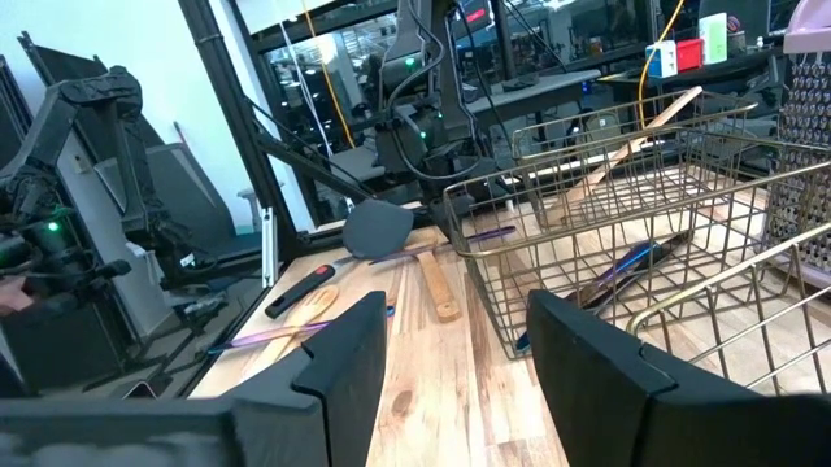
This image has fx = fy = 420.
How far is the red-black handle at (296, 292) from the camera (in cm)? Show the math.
Actual size ~ 11.3 cm
Edges: (267, 314), (331, 267)
Size in pixels = sqrt((331 - 267)**2 + (314 - 267)**2) = 79 px
Distance = focal length * actual size / size in pixels = 420 * 11.3 / 79 = 60.1 cm
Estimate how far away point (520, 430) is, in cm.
30.1
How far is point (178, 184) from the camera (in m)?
2.37
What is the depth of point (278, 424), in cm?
4.4
